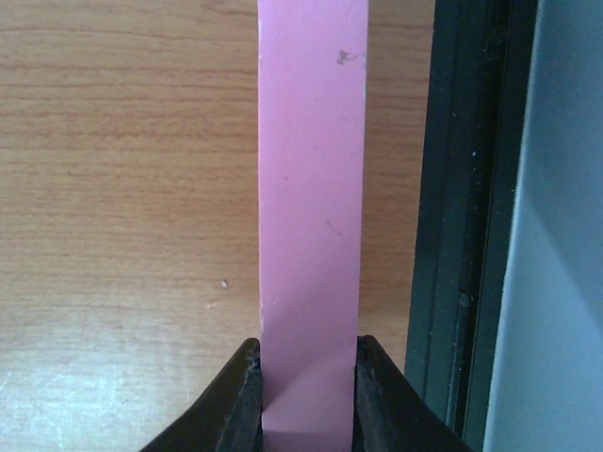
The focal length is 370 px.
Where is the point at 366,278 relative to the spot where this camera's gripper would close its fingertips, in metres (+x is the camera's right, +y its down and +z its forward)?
(0.018, -0.016, 0.016)

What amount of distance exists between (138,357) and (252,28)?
0.347ft

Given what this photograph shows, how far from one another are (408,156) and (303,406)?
7.1cm

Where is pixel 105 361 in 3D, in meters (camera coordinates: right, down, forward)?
(-0.063, 0.044, 0.119)

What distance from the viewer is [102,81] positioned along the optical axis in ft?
0.343

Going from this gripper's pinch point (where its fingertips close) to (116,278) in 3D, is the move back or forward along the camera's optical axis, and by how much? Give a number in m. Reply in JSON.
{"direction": "forward", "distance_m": 0.018}

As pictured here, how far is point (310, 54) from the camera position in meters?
0.070

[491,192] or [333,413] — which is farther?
[491,192]

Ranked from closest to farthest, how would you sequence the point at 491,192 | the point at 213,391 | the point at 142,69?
the point at 213,391
the point at 142,69
the point at 491,192

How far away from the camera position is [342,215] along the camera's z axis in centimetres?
7.4

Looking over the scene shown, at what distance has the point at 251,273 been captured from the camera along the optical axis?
112mm

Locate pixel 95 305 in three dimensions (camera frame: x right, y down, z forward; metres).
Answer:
(-0.065, 0.026, 0.116)

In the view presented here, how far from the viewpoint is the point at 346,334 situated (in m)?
0.078

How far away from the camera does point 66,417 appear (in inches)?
4.83

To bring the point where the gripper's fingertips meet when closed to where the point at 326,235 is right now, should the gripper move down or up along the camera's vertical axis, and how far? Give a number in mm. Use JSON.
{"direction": "up", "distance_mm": 30}

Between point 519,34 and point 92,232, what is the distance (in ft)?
0.526

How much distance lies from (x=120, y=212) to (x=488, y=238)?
0.132m

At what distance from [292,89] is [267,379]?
0.199 ft

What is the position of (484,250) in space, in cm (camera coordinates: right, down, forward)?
(7.2, 1.0, 14.4)

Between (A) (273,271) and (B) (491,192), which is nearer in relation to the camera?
(A) (273,271)

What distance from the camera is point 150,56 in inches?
4.05

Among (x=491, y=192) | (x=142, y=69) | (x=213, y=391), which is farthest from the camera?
(x=491, y=192)

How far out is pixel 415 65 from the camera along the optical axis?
0.101 meters

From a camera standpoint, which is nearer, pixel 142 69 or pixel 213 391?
pixel 213 391

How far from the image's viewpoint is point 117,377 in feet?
0.392

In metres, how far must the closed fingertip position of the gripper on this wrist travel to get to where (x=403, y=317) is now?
0.034
